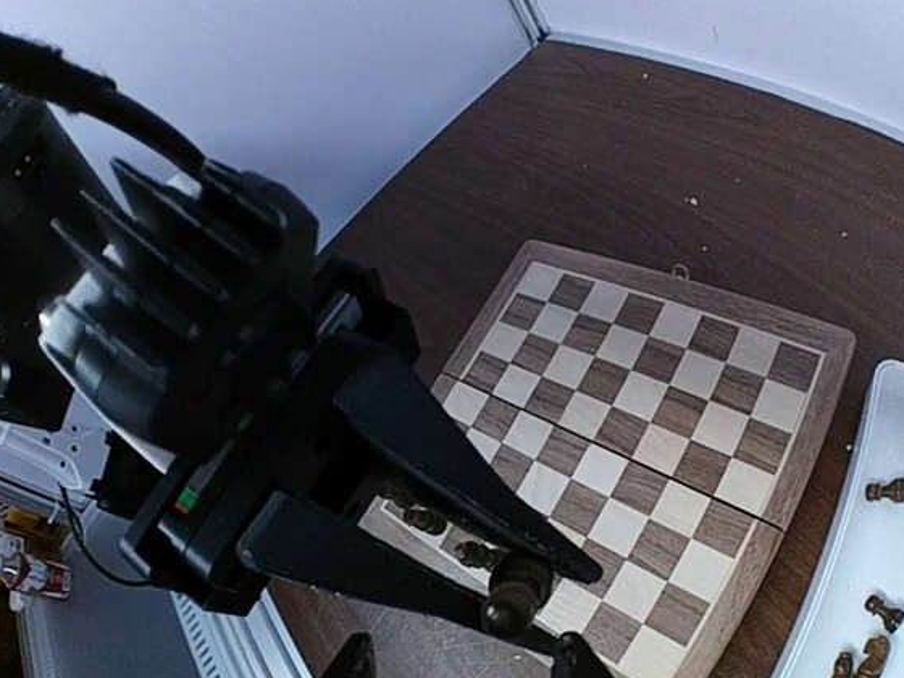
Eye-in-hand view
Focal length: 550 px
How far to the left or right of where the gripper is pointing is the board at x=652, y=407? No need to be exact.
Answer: 13 centimetres right.
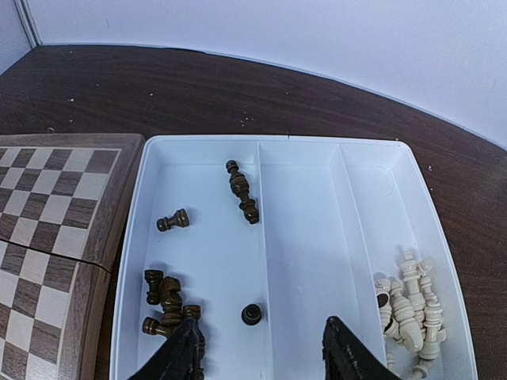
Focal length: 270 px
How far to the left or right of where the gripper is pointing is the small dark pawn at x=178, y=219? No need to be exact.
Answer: 7 centimetres left.
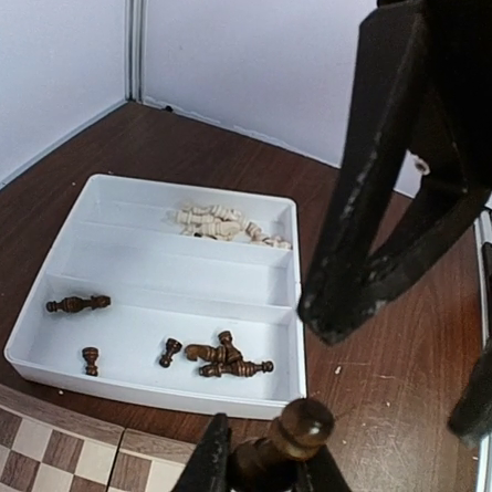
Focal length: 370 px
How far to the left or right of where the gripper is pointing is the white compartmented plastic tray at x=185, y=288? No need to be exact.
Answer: 8 centimetres left.
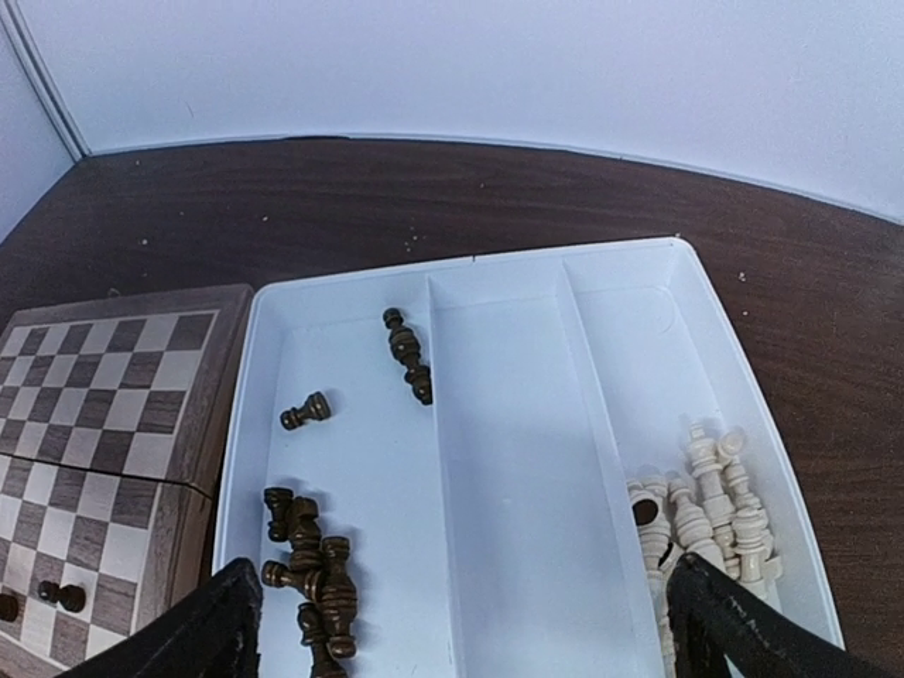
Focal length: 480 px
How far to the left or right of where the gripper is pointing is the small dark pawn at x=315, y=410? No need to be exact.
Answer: 8 centimetres left.
